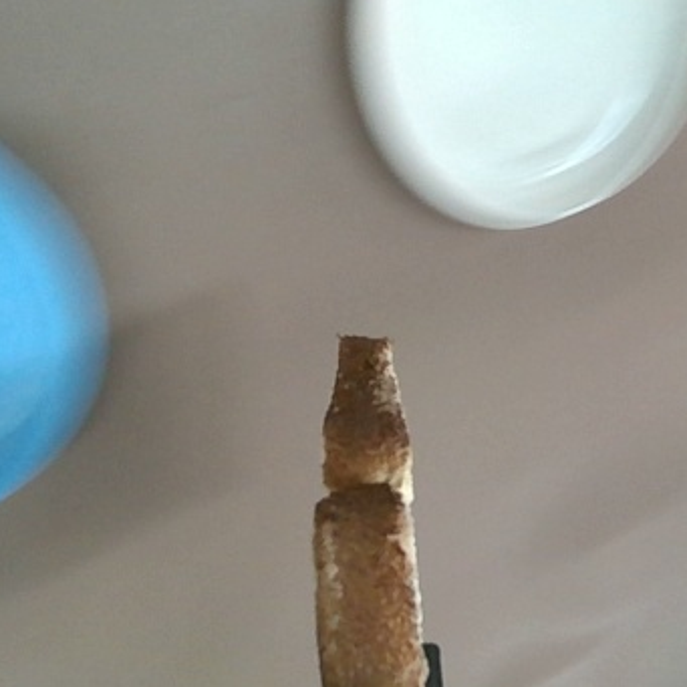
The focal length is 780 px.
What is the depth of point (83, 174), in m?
0.340
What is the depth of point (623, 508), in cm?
61.8
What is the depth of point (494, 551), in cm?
57.0
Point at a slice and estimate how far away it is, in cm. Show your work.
Pixel: (365, 569)
Endpoints: (314, 603), (421, 596)
Apparent size = √((421 − 314)² + (603 − 596)²) = 107 px
Actual size ≈ 1.9 cm
Depth = focal length × actual size / apparent size = 780 × 1.9 / 107 = 13.9 cm
